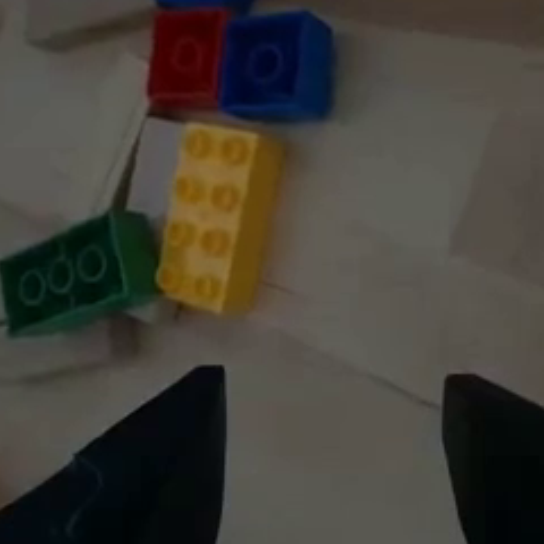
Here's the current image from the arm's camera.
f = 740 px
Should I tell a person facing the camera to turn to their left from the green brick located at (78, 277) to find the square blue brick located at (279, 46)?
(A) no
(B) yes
B
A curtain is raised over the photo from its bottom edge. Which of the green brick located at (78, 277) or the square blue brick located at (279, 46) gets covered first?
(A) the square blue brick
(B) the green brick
B
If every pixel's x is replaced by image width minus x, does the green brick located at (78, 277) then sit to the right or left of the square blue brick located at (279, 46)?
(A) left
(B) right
B
